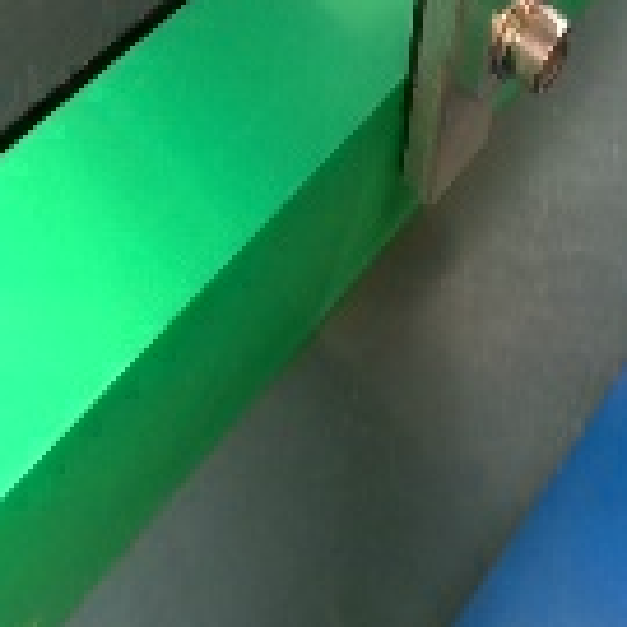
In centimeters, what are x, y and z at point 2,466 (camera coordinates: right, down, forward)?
(-3.9, 1.4, 9.2)

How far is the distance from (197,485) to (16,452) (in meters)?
0.043

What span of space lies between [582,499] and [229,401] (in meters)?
0.062

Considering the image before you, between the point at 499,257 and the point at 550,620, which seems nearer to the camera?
the point at 550,620

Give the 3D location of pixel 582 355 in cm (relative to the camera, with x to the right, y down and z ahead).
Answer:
(5.2, 0.6, 14.1)

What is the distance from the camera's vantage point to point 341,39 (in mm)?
122

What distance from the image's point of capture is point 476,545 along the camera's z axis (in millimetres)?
126

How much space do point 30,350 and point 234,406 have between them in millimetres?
43

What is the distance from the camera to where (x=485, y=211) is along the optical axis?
15.5 cm

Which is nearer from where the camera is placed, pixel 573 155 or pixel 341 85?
pixel 341 85

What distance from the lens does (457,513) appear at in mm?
128

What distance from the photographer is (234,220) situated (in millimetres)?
107

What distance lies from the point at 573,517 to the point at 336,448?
2.05 inches

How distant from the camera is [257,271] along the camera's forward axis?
11.3 centimetres

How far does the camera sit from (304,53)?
0.120 metres

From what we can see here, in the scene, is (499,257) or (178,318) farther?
(499,257)

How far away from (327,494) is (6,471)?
0.185 ft

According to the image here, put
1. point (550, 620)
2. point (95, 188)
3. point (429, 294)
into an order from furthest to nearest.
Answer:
point (429, 294) > point (95, 188) > point (550, 620)

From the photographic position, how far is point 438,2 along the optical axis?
0.105 metres

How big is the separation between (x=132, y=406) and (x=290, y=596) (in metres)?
0.038

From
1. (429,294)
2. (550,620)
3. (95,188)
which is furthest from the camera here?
(429,294)

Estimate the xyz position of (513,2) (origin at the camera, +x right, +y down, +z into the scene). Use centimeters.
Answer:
(3.0, -3.5, 10.5)

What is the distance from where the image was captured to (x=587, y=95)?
0.169 metres
